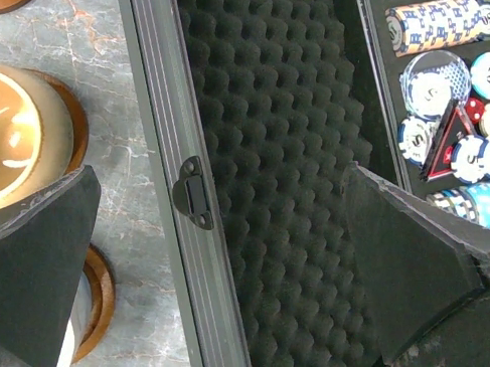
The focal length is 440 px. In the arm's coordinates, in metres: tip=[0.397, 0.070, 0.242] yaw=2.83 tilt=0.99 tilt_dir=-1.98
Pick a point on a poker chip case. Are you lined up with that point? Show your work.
Poker chip case: at (266, 64)
Where the gripper would land if lowered straight down: (205, 174)
Error right in the picture ~ 0.048 m
Error up in the picture ~ 0.070 m
Picture right, in the arm's axes = (cos(yaw), sin(yaw)) = (cos(2.83), sin(2.83)) = (-0.952, 0.307)
Picture up, in the arm's axes = (-sin(yaw), cos(yaw)) = (-0.307, -0.952)
Move = error right * picture right + error up * picture up = 0.048 * (-0.952, 0.307) + 0.070 * (-0.307, -0.952) = (-0.067, -0.052) m
New position = tip + move = (0.397, 0.070) + (-0.067, -0.052) = (0.330, 0.018) m
Distance to move = sqrt((-0.067)**2 + (-0.052)**2) = 0.085 m
Lined up (within 0.02 m)? 0.085 >= 0.02, so no
